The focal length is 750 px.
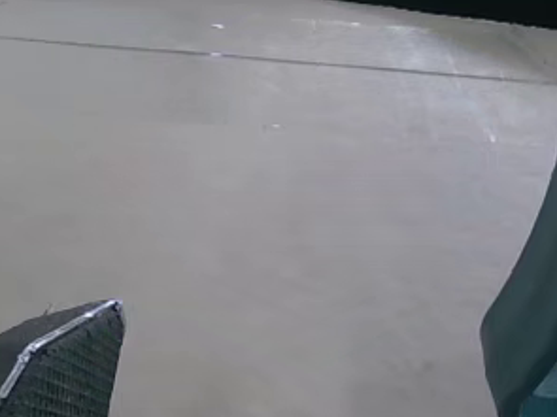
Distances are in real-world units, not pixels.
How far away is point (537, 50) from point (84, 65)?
139 millimetres

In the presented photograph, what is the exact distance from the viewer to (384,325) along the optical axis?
14.7 cm

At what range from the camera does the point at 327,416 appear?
131 millimetres

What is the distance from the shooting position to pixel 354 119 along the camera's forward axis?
0.666 feet

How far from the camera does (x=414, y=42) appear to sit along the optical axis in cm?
23.6

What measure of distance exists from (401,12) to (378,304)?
13.2 cm

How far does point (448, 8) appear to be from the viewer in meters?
0.250

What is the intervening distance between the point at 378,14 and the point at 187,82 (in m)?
0.074

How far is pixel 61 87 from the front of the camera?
211 mm

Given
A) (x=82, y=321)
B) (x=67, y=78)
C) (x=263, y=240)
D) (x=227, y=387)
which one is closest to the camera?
(x=82, y=321)

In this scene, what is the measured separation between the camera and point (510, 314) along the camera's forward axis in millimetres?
97

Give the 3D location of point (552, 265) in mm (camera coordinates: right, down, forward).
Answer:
(33, 7, 89)

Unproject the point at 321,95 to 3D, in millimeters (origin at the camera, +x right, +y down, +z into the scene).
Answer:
(12, -32, 212)

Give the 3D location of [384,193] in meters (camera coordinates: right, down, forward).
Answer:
(0.025, -0.004, 0.179)

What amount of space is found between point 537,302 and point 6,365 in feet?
0.202

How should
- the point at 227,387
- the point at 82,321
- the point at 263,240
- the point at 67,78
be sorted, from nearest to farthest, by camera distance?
the point at 82,321
the point at 227,387
the point at 263,240
the point at 67,78

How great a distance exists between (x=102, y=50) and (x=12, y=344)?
16.4 centimetres

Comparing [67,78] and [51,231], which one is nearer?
[51,231]

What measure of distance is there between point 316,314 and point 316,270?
0.48 inches

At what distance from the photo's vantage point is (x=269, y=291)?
0.153 m

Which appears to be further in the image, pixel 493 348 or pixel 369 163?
pixel 369 163

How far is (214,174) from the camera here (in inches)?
7.20

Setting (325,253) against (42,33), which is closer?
(325,253)
